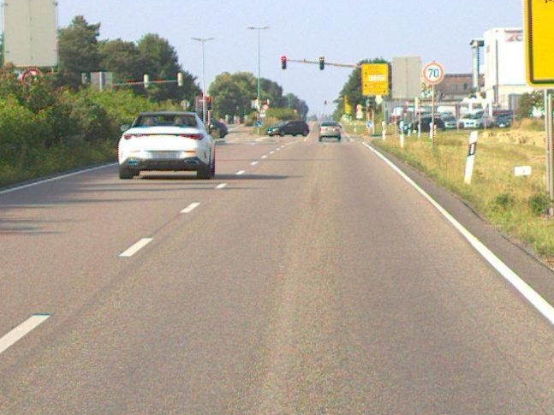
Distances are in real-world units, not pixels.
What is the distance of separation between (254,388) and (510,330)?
406cm

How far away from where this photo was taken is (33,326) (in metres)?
19.5

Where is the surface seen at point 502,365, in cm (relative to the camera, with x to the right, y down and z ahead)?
(130, 91, 1688)

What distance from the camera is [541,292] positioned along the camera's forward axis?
76.1ft

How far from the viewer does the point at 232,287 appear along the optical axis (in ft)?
78.5

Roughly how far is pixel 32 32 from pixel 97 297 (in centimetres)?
5776

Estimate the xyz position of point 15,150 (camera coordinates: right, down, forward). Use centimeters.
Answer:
(-516, -113, 5810)

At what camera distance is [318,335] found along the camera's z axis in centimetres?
1897

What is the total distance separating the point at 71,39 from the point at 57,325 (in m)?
60.5

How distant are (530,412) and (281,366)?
9.03 ft

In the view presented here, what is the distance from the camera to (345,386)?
51.4 feet

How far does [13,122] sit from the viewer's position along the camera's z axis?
56.8 meters

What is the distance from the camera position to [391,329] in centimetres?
1934

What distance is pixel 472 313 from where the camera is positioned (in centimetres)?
2073

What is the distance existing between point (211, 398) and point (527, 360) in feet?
9.77

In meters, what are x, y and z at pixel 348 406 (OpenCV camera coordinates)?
(0.35, 0.99, 14.65)

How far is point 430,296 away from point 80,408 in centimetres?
846

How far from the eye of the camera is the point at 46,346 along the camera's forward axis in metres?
17.9
